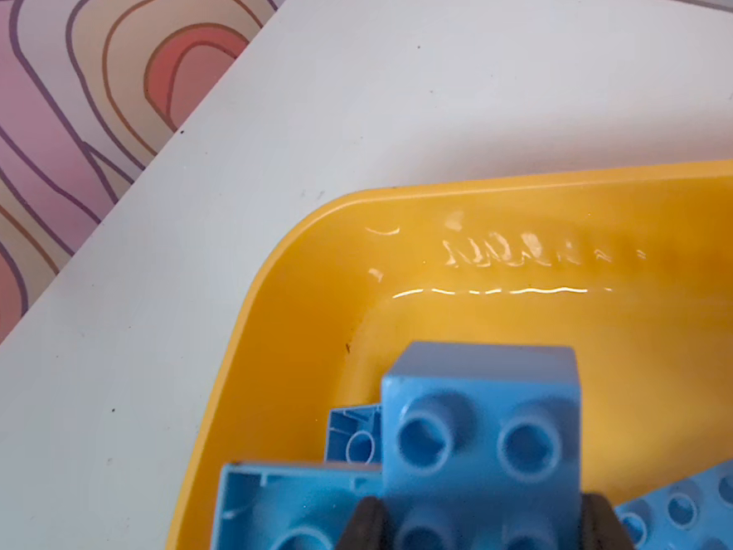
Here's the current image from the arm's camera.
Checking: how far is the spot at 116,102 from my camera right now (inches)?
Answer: I'd estimate 19.0 in.
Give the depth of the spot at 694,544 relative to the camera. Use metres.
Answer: 0.160 m.
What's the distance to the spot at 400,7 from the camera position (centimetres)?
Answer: The spot at 400,7 sits about 37.3 cm away.
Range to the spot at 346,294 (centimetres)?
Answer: 26.4 cm.
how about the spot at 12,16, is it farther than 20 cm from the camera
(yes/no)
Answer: yes
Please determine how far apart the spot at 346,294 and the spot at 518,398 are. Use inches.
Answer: Roughly 7.2 in.
